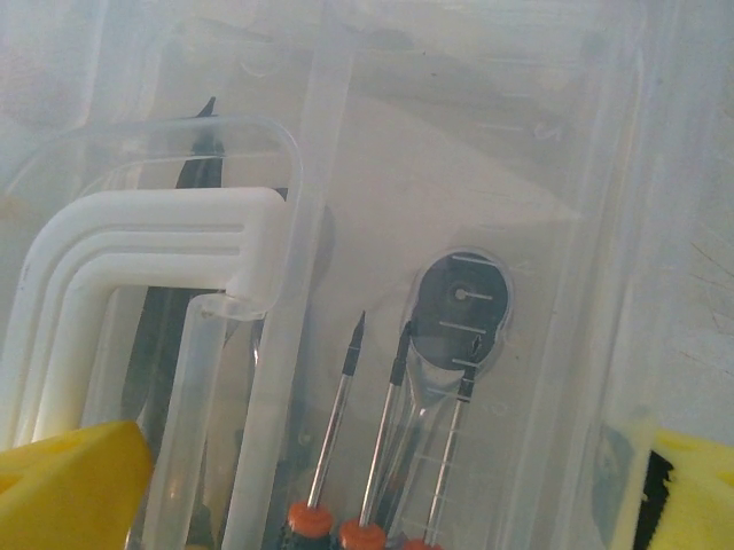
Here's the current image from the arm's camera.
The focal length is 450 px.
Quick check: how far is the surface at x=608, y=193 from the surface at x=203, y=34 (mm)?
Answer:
203 millimetres
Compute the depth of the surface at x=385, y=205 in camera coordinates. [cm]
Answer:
Approximately 19.6 centimetres.
